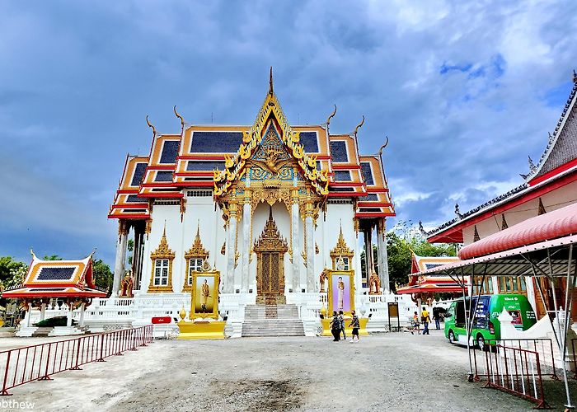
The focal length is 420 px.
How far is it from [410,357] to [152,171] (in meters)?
20.0

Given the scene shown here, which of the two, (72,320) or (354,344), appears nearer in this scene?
(354,344)

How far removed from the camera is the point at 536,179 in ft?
42.1

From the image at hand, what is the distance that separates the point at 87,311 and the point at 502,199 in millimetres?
18235

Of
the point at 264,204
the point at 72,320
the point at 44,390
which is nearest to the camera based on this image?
the point at 44,390

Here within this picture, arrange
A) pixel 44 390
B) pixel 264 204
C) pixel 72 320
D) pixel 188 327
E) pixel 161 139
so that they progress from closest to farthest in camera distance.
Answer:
1. pixel 44 390
2. pixel 188 327
3. pixel 72 320
4. pixel 264 204
5. pixel 161 139

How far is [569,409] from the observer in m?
4.85

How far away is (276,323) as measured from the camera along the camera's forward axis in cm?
1716

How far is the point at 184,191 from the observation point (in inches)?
934

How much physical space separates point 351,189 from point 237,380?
17851 millimetres

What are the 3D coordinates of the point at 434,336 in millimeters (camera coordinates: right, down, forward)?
(5639, 5035, 16016)

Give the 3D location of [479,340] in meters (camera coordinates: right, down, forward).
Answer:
(5.04, 3.56, 10.97)

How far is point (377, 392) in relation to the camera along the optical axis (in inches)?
244

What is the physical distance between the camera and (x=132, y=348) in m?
12.3

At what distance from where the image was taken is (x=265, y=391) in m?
6.39

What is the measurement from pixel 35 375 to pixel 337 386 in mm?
5811

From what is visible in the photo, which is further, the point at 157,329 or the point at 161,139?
the point at 161,139

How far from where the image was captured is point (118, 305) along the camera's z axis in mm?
20328

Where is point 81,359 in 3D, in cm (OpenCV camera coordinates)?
(-487, 361, 977)

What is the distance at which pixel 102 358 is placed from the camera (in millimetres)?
10023

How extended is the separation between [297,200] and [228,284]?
5.41m

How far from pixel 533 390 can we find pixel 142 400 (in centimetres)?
571

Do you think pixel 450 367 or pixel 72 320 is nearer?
pixel 450 367
